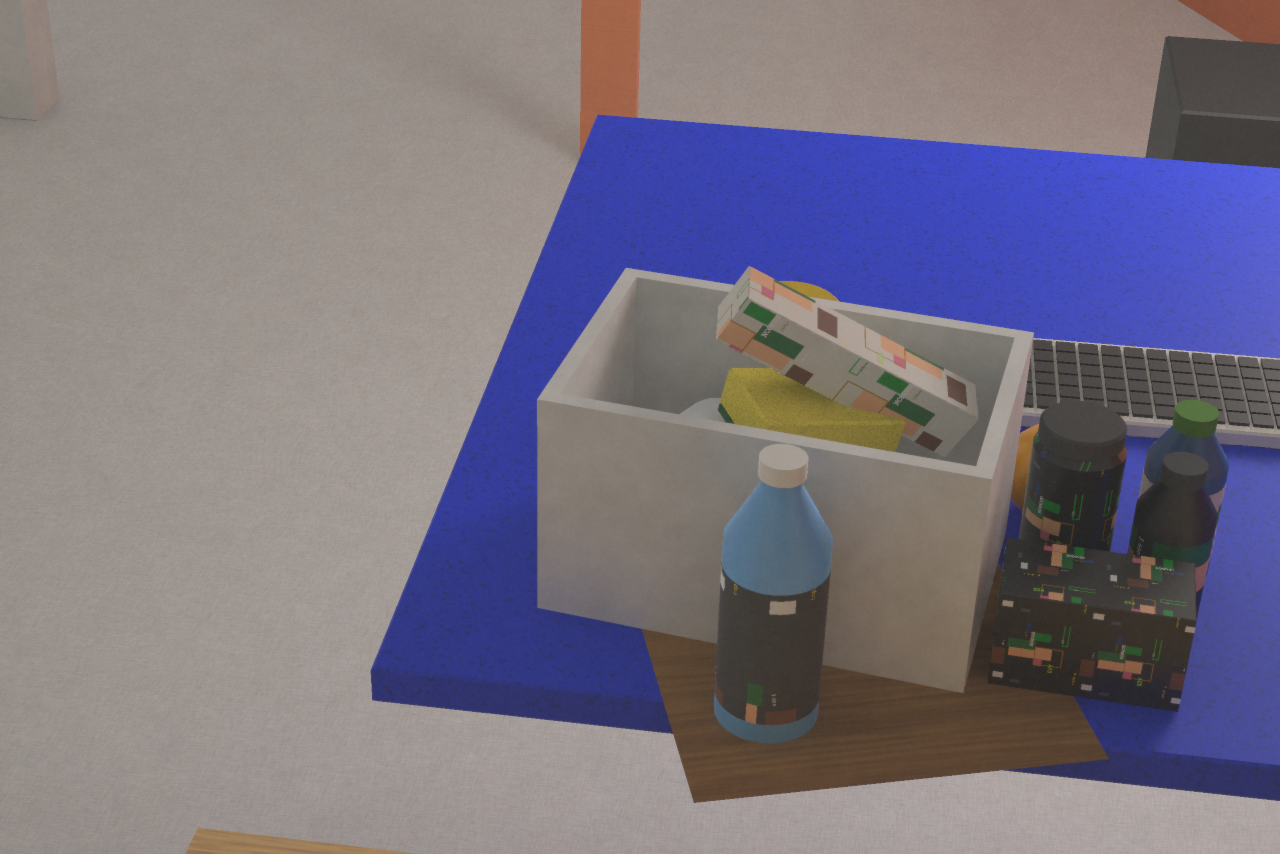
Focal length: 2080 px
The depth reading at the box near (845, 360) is 1.40 m.
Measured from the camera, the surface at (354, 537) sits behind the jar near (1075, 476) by 1.62 m.
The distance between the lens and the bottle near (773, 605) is 1.28 m.
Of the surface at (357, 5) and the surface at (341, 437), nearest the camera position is the surface at (341, 437).
